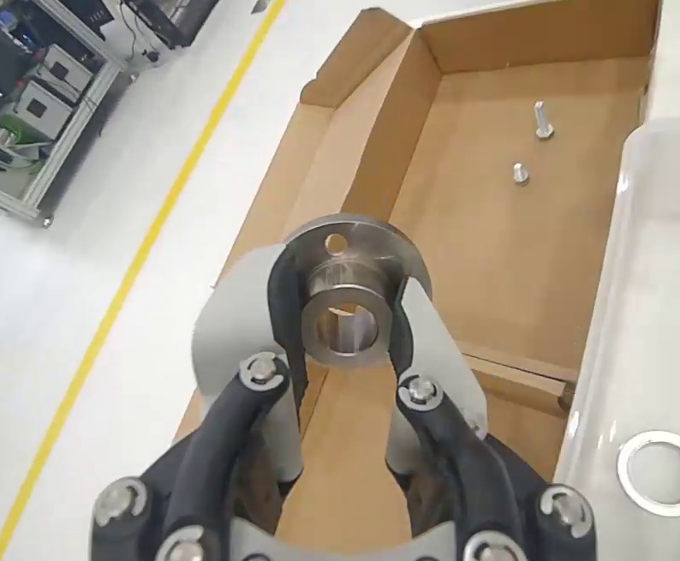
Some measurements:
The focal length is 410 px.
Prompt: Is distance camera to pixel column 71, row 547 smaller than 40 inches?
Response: no

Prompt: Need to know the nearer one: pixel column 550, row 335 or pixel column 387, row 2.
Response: Pixel column 550, row 335 is the nearer one.

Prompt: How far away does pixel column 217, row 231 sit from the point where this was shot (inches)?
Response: Roughly 66.7 inches from the viewpoint.

